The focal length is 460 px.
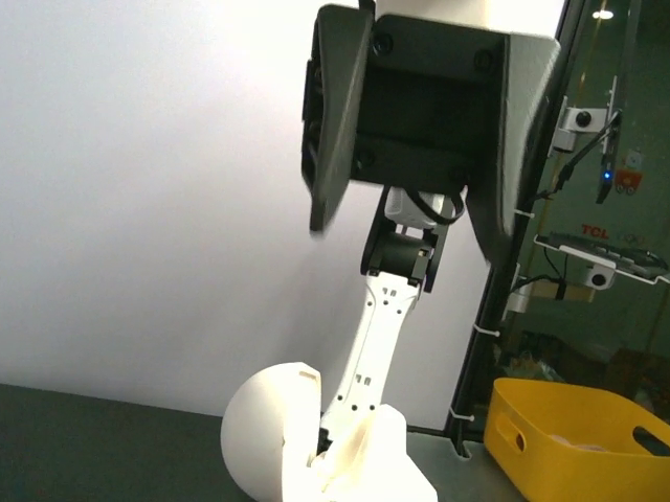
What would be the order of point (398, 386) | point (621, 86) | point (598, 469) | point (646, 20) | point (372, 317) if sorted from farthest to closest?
1. point (646, 20)
2. point (398, 386)
3. point (598, 469)
4. point (621, 86)
5. point (372, 317)

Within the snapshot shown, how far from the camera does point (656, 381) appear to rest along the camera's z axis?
287.0 centimetres

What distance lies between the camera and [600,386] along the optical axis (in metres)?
2.892

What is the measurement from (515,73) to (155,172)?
62.8 cm

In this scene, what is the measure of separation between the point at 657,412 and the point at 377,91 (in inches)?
144.47

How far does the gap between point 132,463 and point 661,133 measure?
10.019ft

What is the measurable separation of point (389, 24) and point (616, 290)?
311.1cm

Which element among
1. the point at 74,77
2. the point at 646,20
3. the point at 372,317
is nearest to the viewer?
the point at 372,317

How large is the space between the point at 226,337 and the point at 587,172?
252.4 cm

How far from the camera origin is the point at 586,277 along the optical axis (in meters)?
0.801

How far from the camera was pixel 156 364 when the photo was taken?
0.734m

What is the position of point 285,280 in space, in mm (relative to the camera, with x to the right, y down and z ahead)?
(-77, 47, 722)

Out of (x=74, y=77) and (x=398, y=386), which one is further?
(x=398, y=386)

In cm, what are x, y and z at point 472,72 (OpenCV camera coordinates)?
(5.6, -7.3, 18.3)

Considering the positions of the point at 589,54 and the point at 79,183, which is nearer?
the point at 79,183

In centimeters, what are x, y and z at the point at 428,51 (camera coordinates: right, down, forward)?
(3.8, -8.0, 18.1)

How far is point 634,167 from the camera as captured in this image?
2559 millimetres

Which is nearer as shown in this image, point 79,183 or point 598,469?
point 598,469

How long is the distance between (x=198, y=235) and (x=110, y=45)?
0.951 ft

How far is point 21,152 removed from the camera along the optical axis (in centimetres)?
67.4

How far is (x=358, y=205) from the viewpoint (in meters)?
0.707

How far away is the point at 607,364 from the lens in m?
2.848

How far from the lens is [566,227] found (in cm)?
263.2
